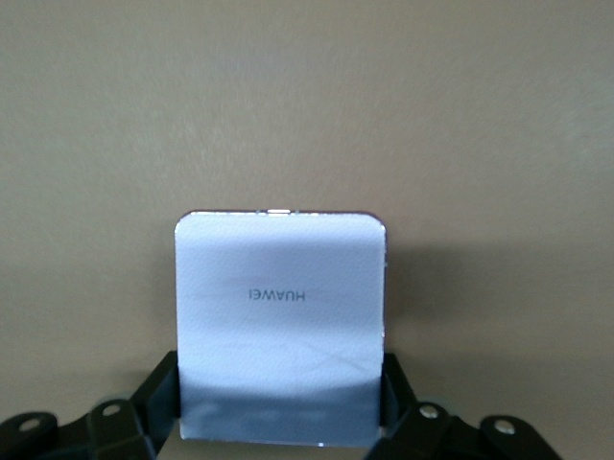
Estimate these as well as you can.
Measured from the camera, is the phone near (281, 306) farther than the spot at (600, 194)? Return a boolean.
False
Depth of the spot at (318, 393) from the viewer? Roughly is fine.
132 mm.
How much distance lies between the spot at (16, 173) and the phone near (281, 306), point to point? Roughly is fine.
I get 118 mm.
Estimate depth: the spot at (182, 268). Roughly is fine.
It's about 131 mm away.
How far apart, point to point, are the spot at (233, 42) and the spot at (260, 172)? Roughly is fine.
Straight line: 52 mm.
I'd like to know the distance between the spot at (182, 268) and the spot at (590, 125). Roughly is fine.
Roughly 174 mm.
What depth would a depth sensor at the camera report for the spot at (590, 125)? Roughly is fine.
Roughly 154 mm from the viewpoint.
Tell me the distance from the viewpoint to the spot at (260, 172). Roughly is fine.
Close to 150 mm.
